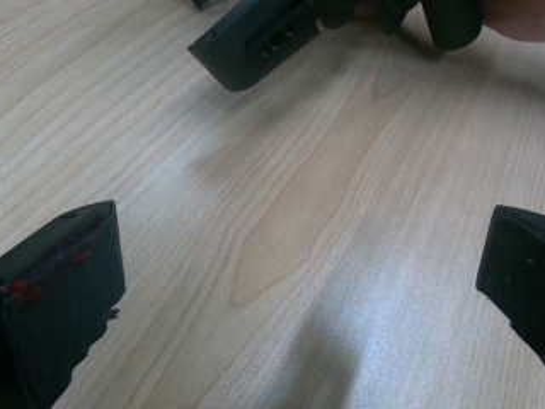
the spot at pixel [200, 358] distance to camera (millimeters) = 113
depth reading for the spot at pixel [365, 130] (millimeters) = 178
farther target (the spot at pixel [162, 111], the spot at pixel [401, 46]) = spot at pixel [401, 46]
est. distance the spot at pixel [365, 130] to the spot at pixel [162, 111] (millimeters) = 94
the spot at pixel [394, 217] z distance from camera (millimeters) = 156
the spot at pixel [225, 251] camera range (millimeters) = 132
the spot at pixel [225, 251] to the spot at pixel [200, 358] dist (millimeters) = 37
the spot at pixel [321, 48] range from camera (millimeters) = 202
